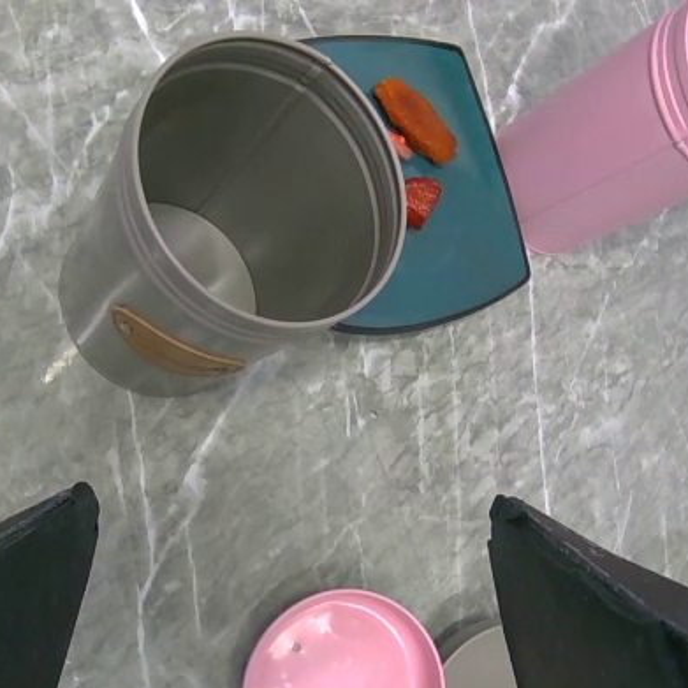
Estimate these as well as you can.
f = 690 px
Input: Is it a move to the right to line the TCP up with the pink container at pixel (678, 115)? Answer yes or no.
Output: Yes.
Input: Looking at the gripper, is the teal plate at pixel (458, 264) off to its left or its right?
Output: Right.
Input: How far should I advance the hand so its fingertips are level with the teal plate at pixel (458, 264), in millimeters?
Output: 288 millimeters.
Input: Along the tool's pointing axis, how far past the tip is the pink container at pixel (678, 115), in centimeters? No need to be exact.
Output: 30 centimeters.
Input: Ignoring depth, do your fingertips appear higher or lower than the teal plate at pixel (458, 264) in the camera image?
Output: Lower.
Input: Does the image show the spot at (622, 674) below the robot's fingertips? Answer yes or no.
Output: Yes.
